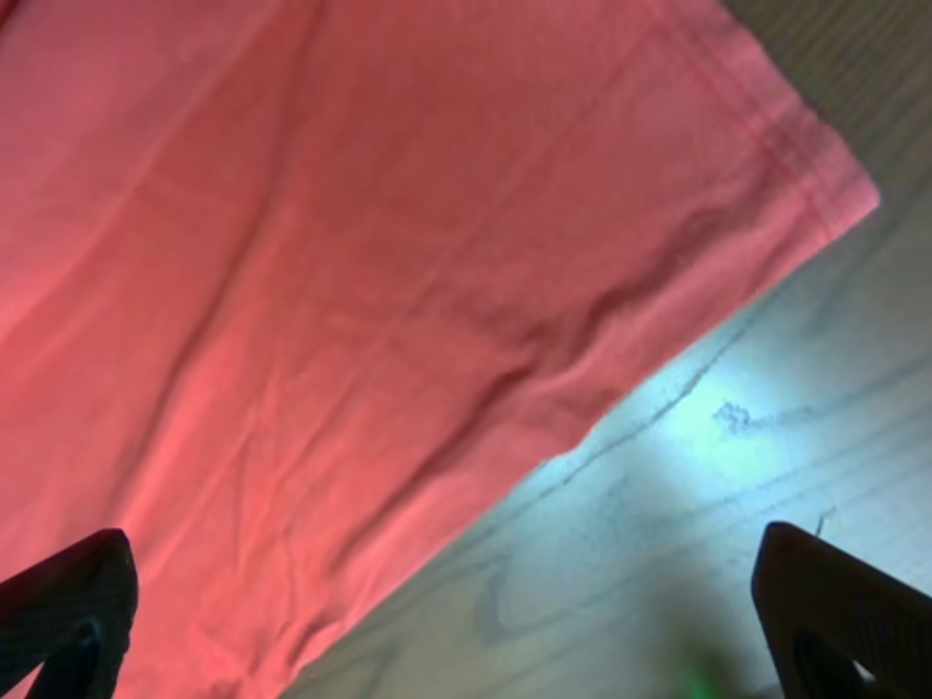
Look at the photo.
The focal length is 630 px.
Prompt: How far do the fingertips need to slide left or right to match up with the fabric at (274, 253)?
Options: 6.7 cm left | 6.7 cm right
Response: 6.7 cm left

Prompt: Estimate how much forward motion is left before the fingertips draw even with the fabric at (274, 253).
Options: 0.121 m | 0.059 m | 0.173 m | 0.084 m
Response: 0.173 m

